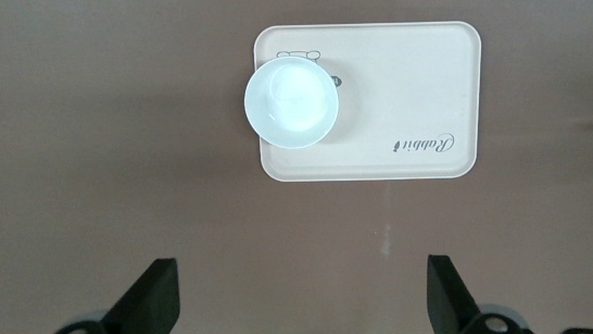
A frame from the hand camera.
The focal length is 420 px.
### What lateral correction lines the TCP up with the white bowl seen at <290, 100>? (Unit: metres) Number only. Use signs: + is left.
0.046

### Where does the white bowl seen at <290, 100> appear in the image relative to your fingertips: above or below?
Above

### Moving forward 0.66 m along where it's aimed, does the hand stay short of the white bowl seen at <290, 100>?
No

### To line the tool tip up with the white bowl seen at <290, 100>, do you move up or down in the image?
up

